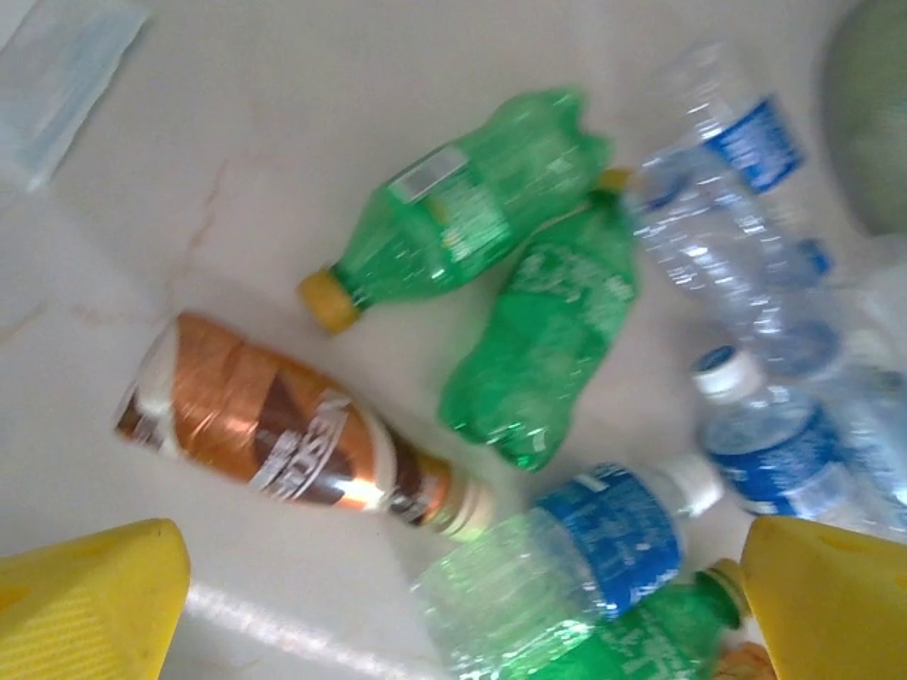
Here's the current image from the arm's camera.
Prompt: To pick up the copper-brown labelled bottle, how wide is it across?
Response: 2.0 inches

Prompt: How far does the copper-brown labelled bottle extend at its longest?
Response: 6.3 inches

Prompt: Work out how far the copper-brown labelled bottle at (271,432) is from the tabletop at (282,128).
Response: 6.2 inches

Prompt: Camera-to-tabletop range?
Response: 11.0 inches

